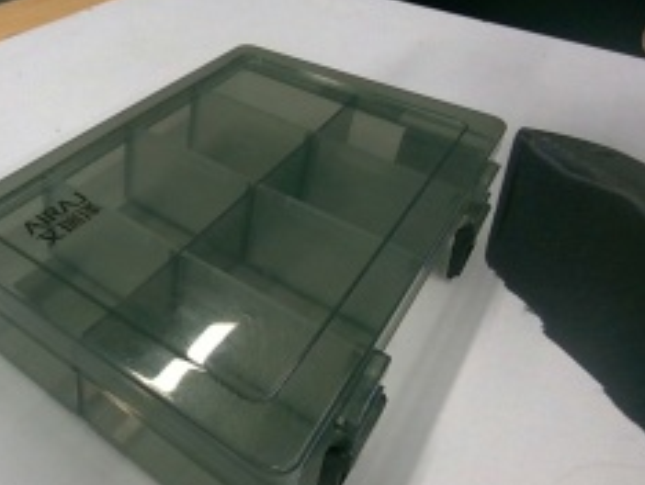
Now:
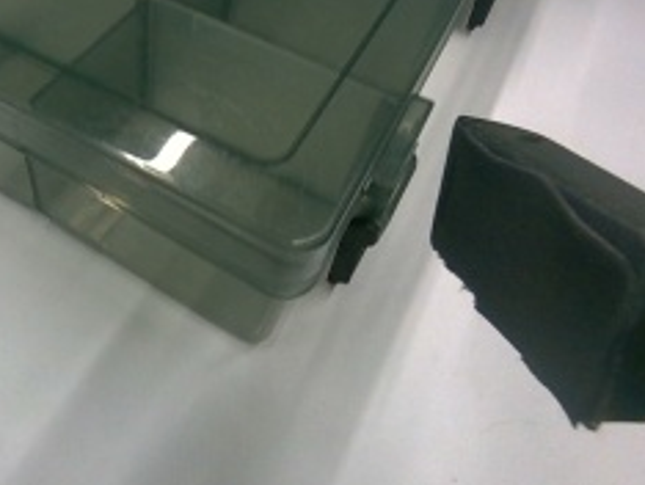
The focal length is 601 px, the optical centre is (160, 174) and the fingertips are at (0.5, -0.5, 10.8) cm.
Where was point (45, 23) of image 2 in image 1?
[99, 270]
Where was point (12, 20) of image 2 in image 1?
[76, 267]
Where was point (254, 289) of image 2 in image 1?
out of view
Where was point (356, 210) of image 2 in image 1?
[329, 442]
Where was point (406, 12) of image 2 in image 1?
[375, 280]
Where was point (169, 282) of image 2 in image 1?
out of view
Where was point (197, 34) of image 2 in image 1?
[213, 287]
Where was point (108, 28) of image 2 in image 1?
[146, 278]
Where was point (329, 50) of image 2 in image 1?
[314, 308]
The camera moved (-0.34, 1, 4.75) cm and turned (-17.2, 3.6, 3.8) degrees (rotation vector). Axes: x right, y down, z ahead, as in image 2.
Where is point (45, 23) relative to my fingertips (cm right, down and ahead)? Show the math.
Same point in image 1: (99, 270)
Lens distortion: small
Without the rotation = (99, 270) rotated by (17.2, -3.6, -3.8) degrees = (61, 93)
Disparity in y = 93 − 23 = 70 px
Pixels from centre = 93 − 174 = -81 px
Depth = (focal length × move down − pixels from centre × move ahead) ÷ disparity = (601 × 1 − (-81) × 4.75) ÷ 70 = (601 − (-384.75)) ÷ 70 = 985.75 ÷ 70 = 14.1 cm
Right of the camera = (x − centre x) × depth ÷ focal length = (45 − 160) × 14.1 ÷ 601 = -2.7 cm
Down from the camera = (y − centre y) × depth ÷ focal length = (23 − 174) × 14.1 ÷ 601 = -3.5 cm
Offset = (right, down, depth) − fingertips = (-2.7, -3.5, 14.1) − (0.5, -0.5, 10.8) = (-3.2, -3.0, 3.3) cm
Would closing now pinch that exact spot? no
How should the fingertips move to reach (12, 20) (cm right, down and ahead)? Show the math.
Same point in image 1: (76, 267)
Lens distortion: small
Without the rotation = (76, 267) rotated by (17.2, -3.6, -3.8) degrees = (37, 92)
Disparity in y = 92 − 20 = 72 px
Pixels from centre = 92 − 174 = -82 px
Depth = (focal length × move down − pixels from centre × move ahead) ÷ disparity = (601 × 1 − (-82) × 4.75) ÷ 72 = (601 − (-389.5)) ÷ 72 = 990.5 ÷ 72 = 13.8 cm
Right of the camera = (x − centre x) × depth ÷ focal length = (12 − 160) × 13.8 ÷ 601 = -3.4 cm
Down from the camera = (y − centre y) × depth ÷ focal length = (20 − 174) × 13.8 ÷ 601 = -3.5 cm
Offset = (right, down, depth) − fingertips = (-3.4, -3.5, 13.8) − (0.5, -0.5, 10.8) = (-3.9, -3.0, 3.0) cm
Would closing now pinch that exact spot? no
